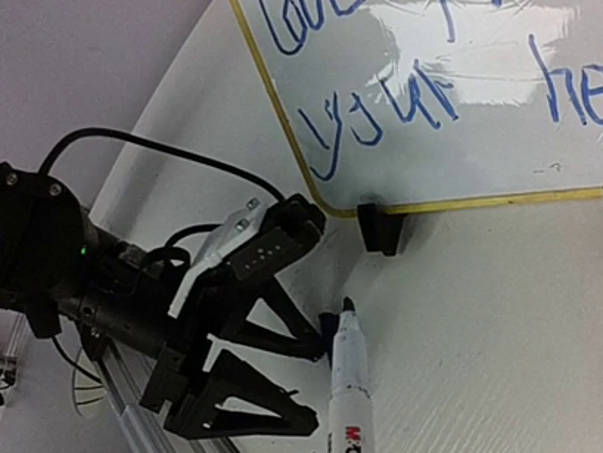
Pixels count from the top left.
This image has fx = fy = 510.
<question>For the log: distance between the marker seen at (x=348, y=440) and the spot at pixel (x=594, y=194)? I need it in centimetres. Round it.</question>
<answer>21</answer>
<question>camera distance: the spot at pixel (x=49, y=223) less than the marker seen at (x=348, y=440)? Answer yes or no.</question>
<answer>no</answer>
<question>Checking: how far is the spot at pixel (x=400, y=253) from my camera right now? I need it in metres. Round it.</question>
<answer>0.34</answer>
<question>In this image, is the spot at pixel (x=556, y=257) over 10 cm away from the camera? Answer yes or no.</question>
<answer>yes</answer>
